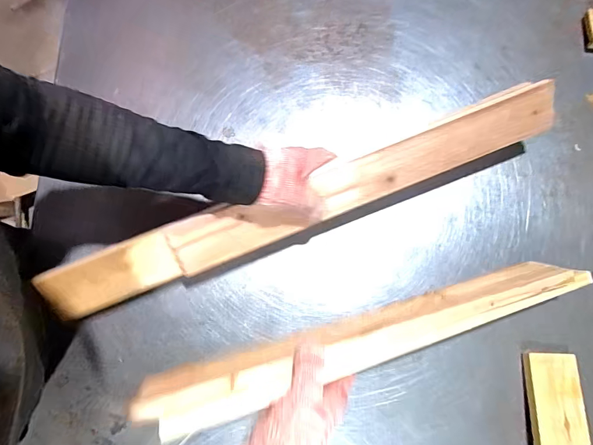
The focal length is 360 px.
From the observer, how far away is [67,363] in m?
0.441

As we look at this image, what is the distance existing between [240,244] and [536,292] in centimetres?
33.0

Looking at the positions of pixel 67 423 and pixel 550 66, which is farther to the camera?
pixel 550 66

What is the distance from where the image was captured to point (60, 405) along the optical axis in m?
0.431

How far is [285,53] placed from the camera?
53.1cm

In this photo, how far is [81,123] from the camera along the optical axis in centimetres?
31.9

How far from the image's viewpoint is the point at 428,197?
49.4 cm

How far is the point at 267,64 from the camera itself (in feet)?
1.757

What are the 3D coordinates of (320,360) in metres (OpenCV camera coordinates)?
(0.023, 0.133, 0.352)

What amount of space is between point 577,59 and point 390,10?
27.5cm

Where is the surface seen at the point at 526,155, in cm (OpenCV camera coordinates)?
(31.7, -9.2, 50.1)

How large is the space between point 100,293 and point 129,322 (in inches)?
2.22

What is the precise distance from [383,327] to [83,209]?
16.87 inches

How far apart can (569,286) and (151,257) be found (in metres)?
0.473

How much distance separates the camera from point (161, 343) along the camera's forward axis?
45.2cm

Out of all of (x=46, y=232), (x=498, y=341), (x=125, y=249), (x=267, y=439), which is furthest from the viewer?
(x=46, y=232)

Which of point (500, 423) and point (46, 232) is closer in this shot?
point (500, 423)

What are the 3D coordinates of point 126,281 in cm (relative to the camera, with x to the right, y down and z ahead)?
(-19.8, 6.9, 42.4)

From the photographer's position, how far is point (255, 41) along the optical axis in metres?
0.540

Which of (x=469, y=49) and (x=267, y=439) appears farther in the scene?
(x=469, y=49)

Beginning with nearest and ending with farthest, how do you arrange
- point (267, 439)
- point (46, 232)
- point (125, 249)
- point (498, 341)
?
point (267, 439) → point (125, 249) → point (498, 341) → point (46, 232)

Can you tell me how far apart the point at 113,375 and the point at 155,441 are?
3.66 inches

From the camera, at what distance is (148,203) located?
20.52 inches
